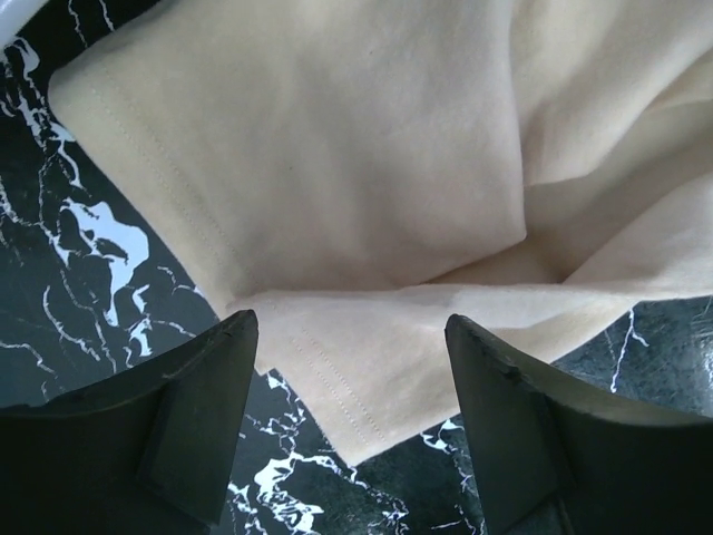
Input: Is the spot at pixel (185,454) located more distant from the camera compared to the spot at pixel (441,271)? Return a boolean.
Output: false
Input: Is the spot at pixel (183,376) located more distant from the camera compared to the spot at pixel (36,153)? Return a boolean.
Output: false
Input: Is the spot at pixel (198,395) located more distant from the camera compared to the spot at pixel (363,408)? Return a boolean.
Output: false
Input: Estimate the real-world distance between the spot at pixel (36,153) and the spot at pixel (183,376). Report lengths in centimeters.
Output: ~14.6 cm
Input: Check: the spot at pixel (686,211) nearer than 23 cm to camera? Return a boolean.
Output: true
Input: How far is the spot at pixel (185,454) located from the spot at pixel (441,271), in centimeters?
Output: ~11.6 cm
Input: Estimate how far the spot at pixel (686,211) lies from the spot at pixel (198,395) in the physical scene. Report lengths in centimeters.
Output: ~15.6 cm
